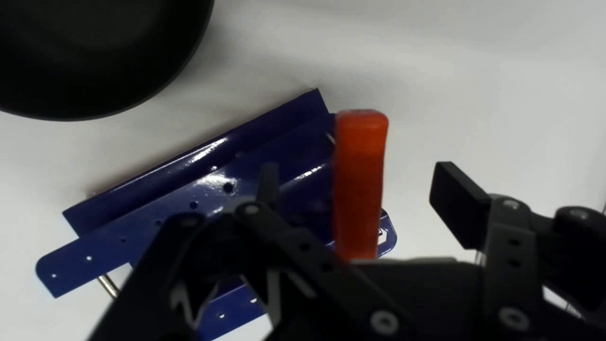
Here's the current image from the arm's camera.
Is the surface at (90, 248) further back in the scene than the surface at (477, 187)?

yes

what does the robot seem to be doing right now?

it seems to be handling a reddish-orange block above a dark blue metal rack.

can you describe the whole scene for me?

a black gripper reaches in from the bottom of the view, with a reddish-orange block near its fingers. behind it is a glossy dark blue metal object with holes along its edges, lying on a white surface. part of a round black dish or pan shows in the top left corner.

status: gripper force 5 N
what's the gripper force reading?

the gripper force is 5 N.

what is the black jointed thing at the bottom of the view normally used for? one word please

gripping

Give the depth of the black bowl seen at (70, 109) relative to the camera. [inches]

8.2 inches.

